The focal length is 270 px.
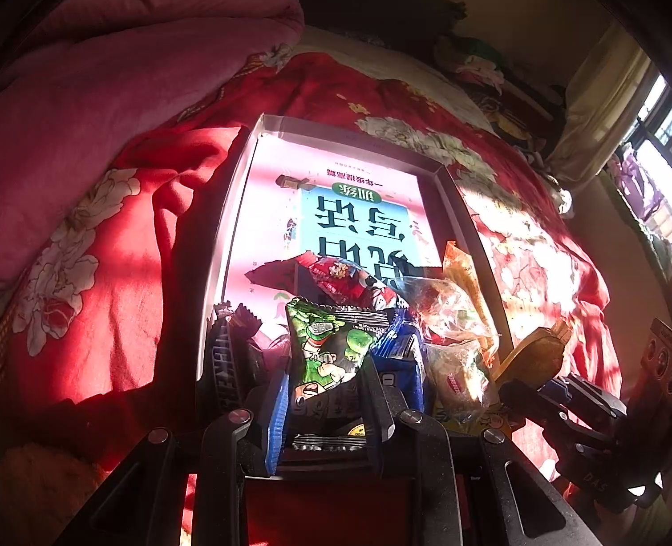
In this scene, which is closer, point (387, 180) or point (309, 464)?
point (309, 464)

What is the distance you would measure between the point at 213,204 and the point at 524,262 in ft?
1.160

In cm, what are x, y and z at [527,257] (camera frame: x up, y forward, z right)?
(2.5, 29.8, 25.1)

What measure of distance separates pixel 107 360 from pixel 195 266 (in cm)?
9.0

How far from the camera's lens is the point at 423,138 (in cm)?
40.6

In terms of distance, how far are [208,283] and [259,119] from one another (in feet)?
0.608

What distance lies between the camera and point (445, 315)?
0.166 m

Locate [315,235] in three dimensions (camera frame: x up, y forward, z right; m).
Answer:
(0.029, 0.215, -0.016)

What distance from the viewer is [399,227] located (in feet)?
0.831

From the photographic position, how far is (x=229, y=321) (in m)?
0.134

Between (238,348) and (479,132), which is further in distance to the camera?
(479,132)

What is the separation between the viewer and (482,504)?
0.044 meters

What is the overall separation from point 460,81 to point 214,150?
1.657 meters

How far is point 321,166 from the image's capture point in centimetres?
26.4

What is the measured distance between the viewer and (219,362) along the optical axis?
0.122m

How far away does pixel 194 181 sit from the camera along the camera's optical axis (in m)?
0.200

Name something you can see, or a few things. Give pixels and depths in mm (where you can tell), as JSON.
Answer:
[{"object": "shallow grey tray", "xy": [227, 237], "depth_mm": 180}, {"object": "pink blanket", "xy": [111, 78]}, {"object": "dark wrapped bar", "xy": [227, 367], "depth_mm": 120}, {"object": "blue packet", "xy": [401, 353], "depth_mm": 124}, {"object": "red packet", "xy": [333, 278], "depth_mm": 168}, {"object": "green pea packet", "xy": [329, 345], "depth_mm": 108}]

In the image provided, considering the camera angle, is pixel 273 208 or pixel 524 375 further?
pixel 273 208
